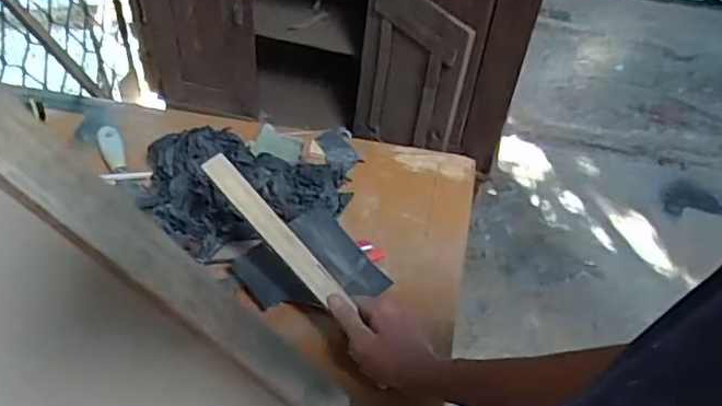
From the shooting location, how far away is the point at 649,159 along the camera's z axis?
2116 mm

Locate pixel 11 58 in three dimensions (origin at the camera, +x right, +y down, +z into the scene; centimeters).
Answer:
(-84.2, -34.9, 143.7)

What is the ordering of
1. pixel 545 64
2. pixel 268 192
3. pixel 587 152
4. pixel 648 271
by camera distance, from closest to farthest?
pixel 268 192
pixel 648 271
pixel 587 152
pixel 545 64

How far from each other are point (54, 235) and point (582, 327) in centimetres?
159.5

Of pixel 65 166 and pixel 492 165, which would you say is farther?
pixel 492 165

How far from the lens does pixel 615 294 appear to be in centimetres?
169.8

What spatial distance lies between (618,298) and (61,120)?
1.41 metres

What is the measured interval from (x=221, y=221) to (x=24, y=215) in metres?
0.53

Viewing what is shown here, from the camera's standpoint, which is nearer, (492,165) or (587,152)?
(492,165)

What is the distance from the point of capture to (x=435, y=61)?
132.0cm

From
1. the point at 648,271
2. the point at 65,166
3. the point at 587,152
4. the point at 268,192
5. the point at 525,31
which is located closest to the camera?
the point at 65,166

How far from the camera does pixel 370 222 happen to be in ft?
2.61

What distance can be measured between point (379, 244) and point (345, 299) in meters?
0.14

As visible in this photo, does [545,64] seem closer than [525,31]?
No

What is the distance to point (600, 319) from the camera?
1.64 m

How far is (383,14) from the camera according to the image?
1.40 metres

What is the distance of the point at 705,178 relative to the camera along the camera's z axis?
6.768 ft

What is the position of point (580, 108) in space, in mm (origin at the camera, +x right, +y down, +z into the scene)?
(721, -310, 2236)

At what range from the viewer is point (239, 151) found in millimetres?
808

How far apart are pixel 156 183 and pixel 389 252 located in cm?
30.8

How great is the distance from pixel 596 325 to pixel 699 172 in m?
0.75

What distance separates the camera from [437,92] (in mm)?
1380

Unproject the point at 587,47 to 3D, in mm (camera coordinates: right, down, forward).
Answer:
(815, -563, 2461)
